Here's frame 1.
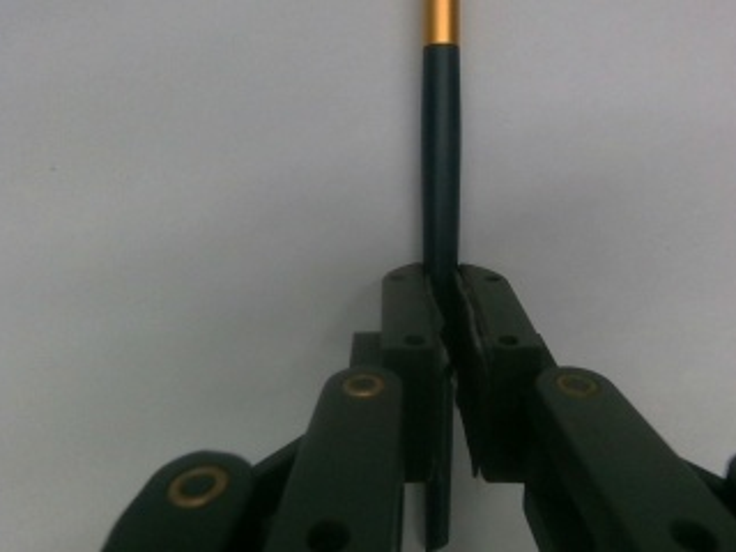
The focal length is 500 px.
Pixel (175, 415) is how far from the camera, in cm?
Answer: 10.7
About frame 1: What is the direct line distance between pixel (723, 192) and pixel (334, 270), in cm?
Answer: 9.3
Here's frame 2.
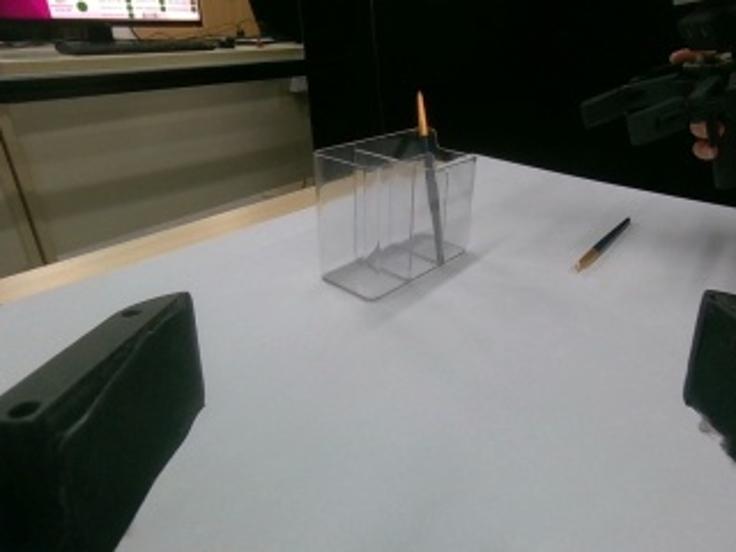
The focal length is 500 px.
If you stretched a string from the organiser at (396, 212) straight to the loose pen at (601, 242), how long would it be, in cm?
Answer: 21.6
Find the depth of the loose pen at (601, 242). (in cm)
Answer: 44.0
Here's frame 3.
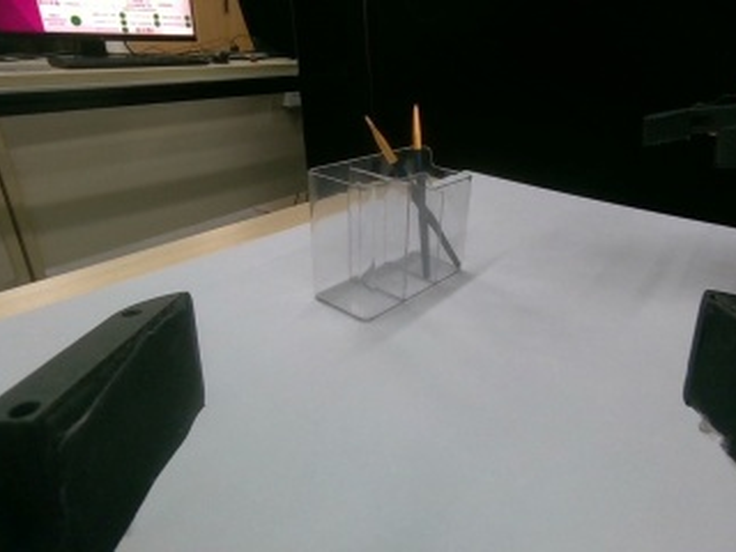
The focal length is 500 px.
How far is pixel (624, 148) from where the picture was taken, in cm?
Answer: 100.2
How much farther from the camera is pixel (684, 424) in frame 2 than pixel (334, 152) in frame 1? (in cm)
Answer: 14.6
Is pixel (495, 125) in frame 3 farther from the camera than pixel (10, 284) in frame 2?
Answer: Yep
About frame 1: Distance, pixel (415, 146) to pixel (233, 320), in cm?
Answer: 5.4
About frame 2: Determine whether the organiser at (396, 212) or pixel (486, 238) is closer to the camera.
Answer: organiser at (396, 212)
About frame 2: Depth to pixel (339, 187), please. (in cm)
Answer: 35.3
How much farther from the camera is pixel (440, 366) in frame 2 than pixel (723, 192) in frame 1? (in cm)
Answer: 18.3
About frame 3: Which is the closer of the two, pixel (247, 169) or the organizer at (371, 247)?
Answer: organizer at (371, 247)
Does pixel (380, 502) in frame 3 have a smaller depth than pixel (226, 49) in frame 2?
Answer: Yep
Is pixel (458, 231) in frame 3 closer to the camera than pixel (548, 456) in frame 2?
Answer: Nope
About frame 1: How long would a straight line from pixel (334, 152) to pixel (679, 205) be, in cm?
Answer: 8.1
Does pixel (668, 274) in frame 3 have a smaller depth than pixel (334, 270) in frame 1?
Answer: Nope
